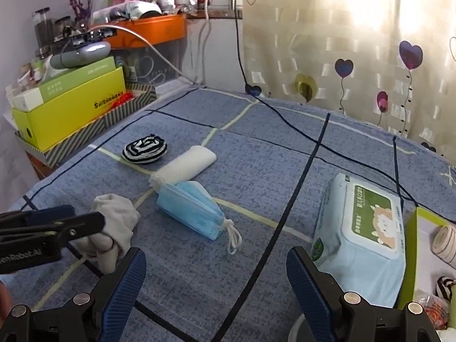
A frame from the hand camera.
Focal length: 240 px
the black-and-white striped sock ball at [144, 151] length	7 cm
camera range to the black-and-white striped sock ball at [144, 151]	34 cm
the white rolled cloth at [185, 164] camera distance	32 cm
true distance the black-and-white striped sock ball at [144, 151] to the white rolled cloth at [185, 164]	7 cm
